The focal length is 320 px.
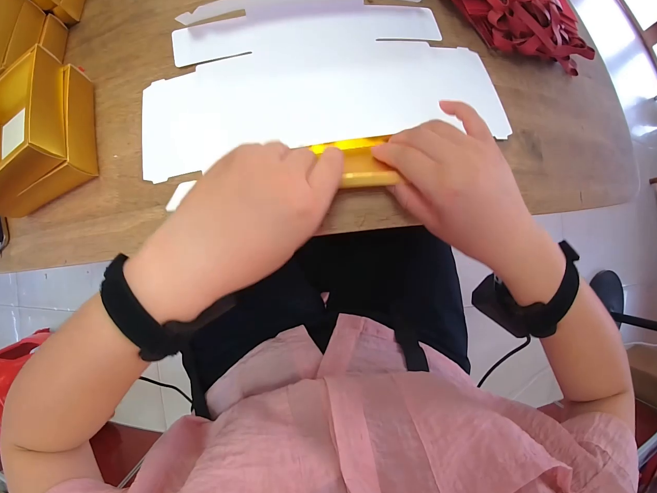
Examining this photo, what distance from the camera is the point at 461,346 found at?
45.2 cm

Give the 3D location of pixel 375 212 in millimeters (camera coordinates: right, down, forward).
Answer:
(40, -29, 269)

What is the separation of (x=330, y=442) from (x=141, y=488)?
0.149 metres

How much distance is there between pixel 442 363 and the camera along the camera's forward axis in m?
0.362

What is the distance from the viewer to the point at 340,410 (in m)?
0.229

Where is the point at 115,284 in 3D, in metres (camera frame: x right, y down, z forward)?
(-0.118, 0.020, 0.148)

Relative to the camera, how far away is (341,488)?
0.562ft

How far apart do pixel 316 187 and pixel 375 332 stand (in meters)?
0.238

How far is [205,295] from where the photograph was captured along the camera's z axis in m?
0.168

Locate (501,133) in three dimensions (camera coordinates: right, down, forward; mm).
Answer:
(177, -112, 271)

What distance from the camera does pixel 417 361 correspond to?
338 mm

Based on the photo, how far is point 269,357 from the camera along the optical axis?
327mm

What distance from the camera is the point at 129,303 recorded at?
5.67 inches

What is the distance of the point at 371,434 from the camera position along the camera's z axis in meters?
0.215
